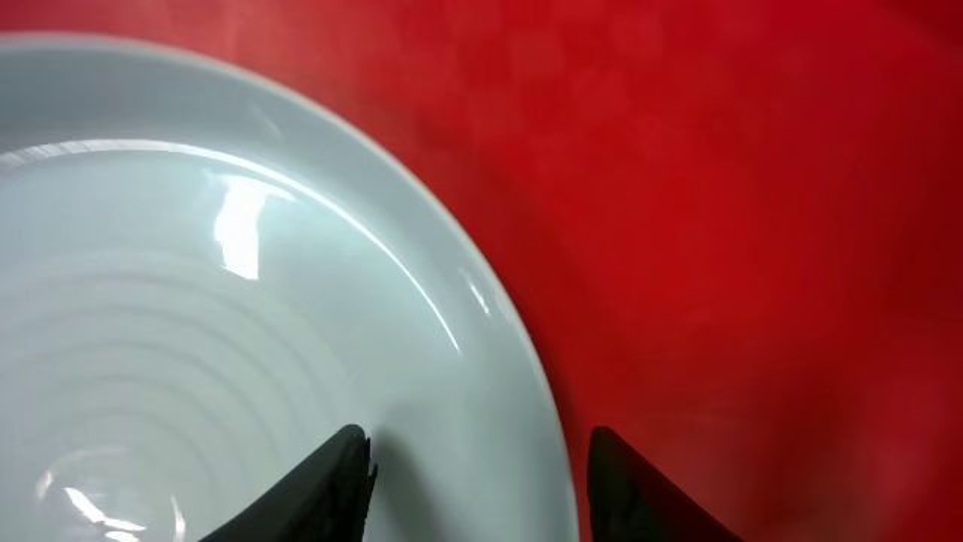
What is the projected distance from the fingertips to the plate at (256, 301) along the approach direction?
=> about 0.9 in
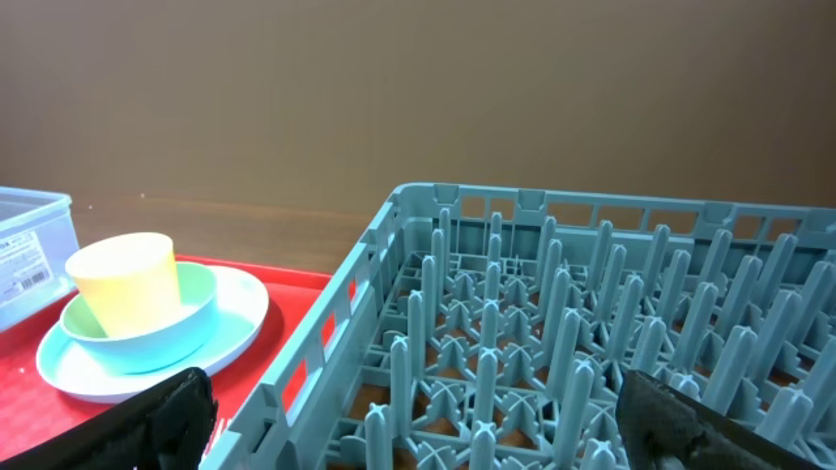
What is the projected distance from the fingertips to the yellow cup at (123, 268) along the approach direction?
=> about 8.4 in
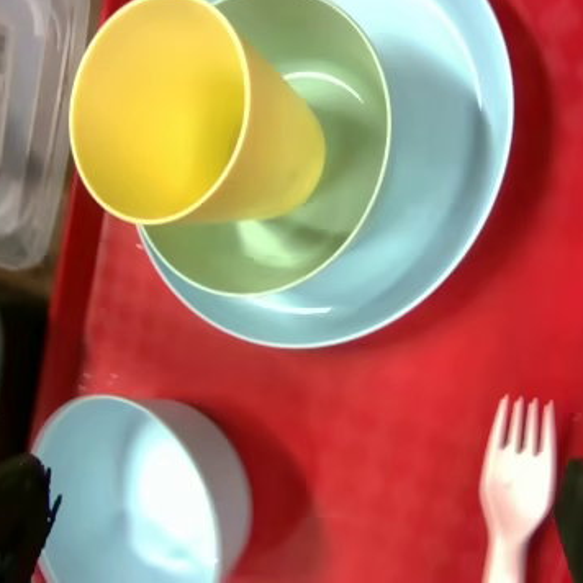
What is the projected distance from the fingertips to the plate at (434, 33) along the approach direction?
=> about 6.6 in
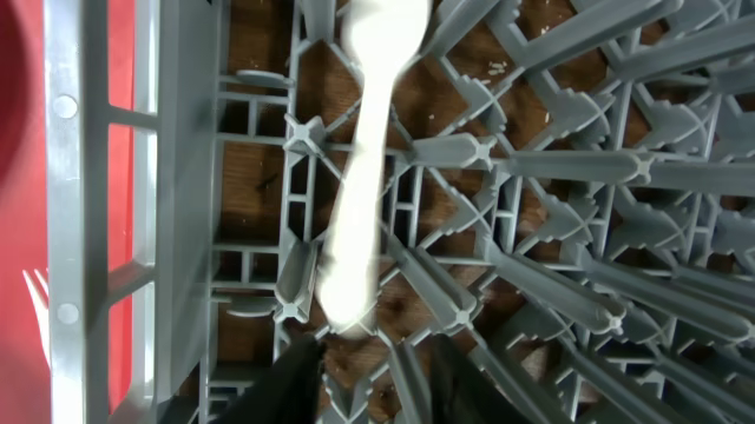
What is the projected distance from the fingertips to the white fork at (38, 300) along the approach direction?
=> about 3.1 in
